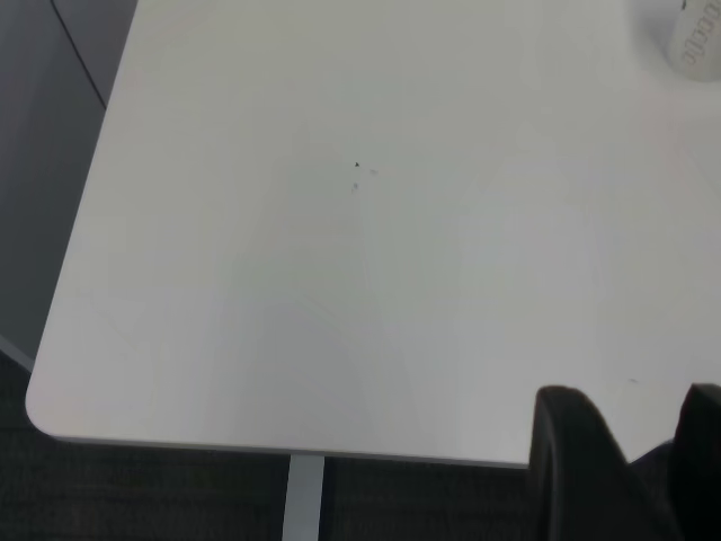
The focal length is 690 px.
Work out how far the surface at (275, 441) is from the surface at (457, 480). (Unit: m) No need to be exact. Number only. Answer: 0.86
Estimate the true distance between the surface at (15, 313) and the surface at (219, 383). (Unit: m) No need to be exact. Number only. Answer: 0.55
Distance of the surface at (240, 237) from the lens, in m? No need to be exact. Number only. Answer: 0.53
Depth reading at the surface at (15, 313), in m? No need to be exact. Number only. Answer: 0.90
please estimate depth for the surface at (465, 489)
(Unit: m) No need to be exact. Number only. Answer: 1.25
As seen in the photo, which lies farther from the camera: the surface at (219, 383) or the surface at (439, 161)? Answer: surface at (439, 161)
